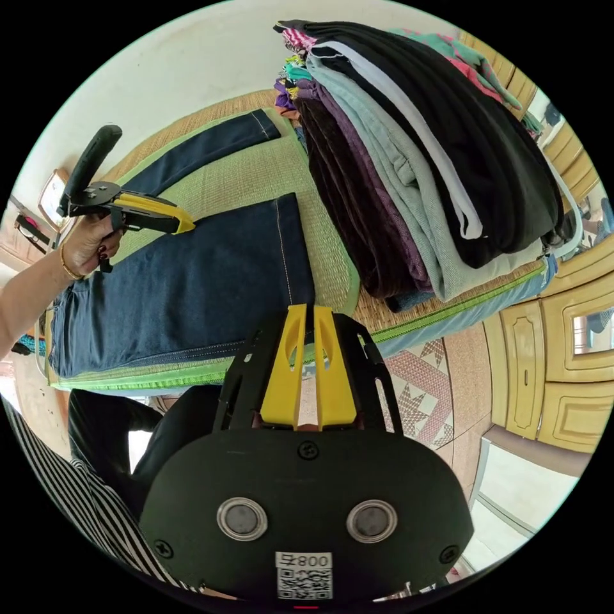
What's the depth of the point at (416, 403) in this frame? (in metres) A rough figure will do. ~0.82 m.
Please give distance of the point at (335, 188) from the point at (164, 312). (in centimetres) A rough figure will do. ~30 cm.
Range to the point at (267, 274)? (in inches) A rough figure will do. ~9 in.
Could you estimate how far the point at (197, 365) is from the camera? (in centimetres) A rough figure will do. ~21 cm.
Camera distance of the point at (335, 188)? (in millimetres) ~193 mm.
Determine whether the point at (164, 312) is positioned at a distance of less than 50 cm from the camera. Yes.
